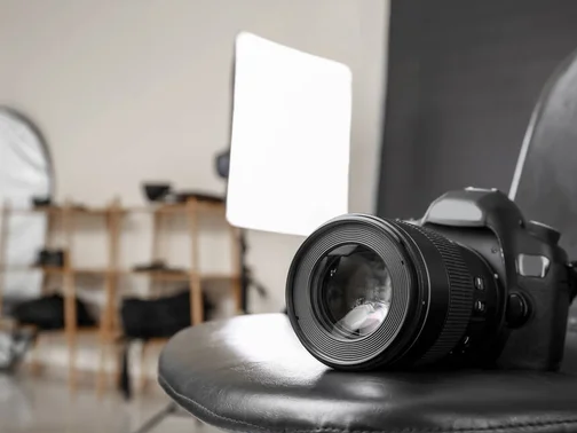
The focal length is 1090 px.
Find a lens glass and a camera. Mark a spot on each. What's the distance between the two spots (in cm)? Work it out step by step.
Lens glass: at (353, 291), depth ≈ 61.4 cm
Camera: at (435, 289), depth ≈ 56.9 cm
Offset in the image plane ≈ 4.3 cm
Depth offset = 61.4 - 56.9 = 4.5 cm
Total distance = √(offset in the image plane² + depth offset²) = √(4.3² + 4.5²) = 6.2 cm
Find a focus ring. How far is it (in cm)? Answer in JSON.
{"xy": [455, 296], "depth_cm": 58.8}
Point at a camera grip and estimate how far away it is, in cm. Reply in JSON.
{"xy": [540, 323], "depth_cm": 65.9}
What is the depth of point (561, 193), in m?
0.946
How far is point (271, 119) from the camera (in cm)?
94.6
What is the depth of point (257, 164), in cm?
93.0
